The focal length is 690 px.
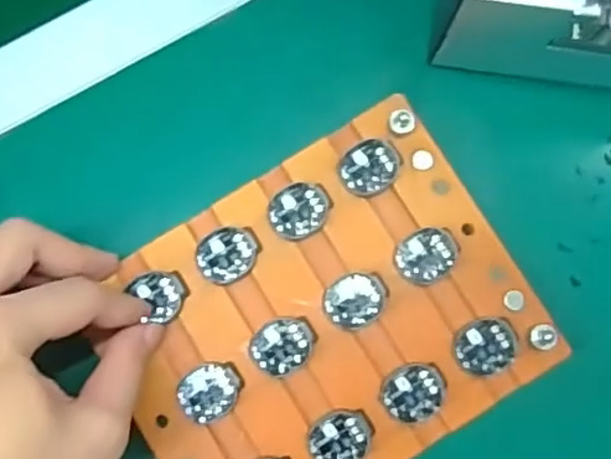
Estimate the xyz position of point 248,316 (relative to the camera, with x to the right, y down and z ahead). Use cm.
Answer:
(-2.7, 4.1, 32.2)

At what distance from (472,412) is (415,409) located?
27 mm

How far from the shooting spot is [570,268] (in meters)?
0.34

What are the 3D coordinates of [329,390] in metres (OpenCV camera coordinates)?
(0.011, 0.074, 0.318)

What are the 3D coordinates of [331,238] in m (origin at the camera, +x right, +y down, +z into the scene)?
(0.012, 0.004, 0.328)

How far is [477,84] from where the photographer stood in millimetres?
364

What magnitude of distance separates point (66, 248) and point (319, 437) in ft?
0.46

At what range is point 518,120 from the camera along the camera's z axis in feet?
1.17

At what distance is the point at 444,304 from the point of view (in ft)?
1.07

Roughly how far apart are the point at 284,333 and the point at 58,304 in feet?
0.35

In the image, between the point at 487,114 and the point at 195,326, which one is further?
the point at 487,114

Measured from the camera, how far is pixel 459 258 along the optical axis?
1.071ft

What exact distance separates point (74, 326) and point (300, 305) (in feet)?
0.34

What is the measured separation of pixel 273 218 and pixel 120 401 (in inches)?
4.27

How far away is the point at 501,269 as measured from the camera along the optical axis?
1.069 feet

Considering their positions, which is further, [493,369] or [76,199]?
[76,199]

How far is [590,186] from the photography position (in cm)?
34.9

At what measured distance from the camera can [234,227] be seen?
1.075 feet

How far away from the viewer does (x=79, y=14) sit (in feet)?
1.20

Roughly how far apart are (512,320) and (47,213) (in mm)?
234

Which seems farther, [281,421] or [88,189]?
[88,189]
